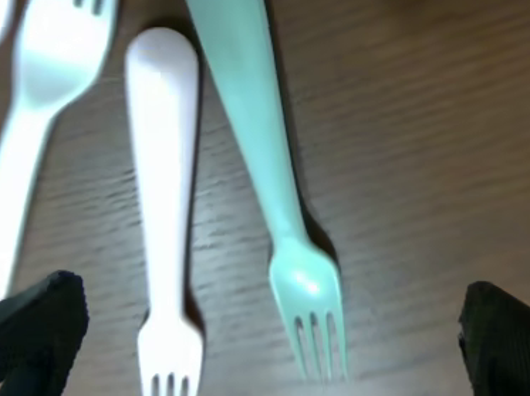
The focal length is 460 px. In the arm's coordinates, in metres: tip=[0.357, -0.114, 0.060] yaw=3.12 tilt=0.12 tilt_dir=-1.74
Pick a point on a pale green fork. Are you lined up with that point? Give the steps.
Pale green fork: pixel (259, 132)
Going straight down, the gripper lands at: (267, 190)
Offset right in the image: about -0.003 m
Offset up in the image: about 0.021 m
Image right, in the arm's axes = (cos(yaw), sin(yaw)) = (cos(3.12), sin(3.12)) = (-1.000, 0.022)
Image up, in the arm's axes = (-sin(yaw), cos(yaw)) = (-0.022, -1.000)
Move = offset right * image right + offset up * image up = -0.003 * (-1.000, 0.022) + 0.021 * (-0.022, -1.000) = (0.003, -0.021) m
Target = tip + move = (0.357, -0.114) + (0.003, -0.021) = (0.360, -0.135) m
Length of the move = sqrt(0.003^2 + (-0.021)^2) = 0.021 m
Lined up (within 0.02 m)? 0.021 >= 0.02, so no
